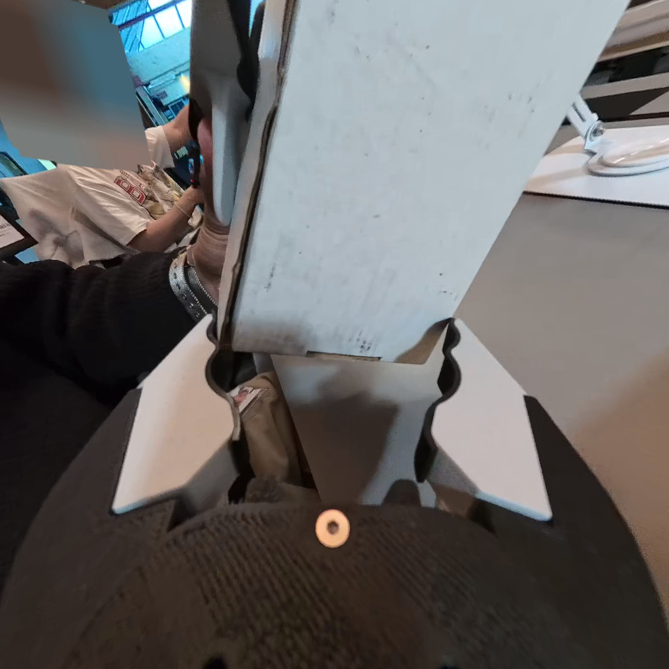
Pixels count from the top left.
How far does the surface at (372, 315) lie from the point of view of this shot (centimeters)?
12.5
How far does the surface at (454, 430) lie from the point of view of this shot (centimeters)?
7.2
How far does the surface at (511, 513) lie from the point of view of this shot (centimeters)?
5.6
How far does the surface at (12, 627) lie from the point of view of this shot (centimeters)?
4.2
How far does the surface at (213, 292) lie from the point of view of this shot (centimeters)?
23.1
